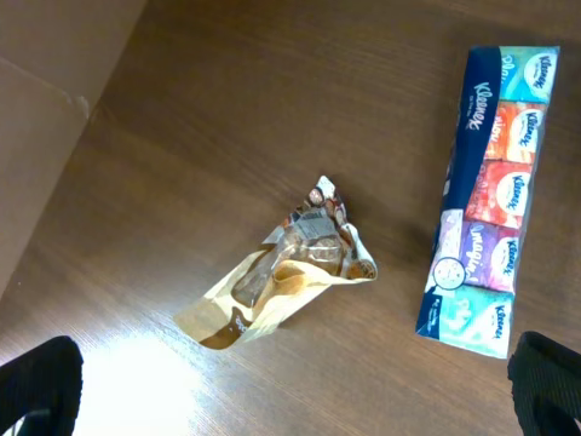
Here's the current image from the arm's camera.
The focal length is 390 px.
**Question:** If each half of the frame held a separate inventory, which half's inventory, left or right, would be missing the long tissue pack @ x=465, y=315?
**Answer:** left

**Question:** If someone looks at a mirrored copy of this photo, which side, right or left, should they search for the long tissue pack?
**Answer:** left

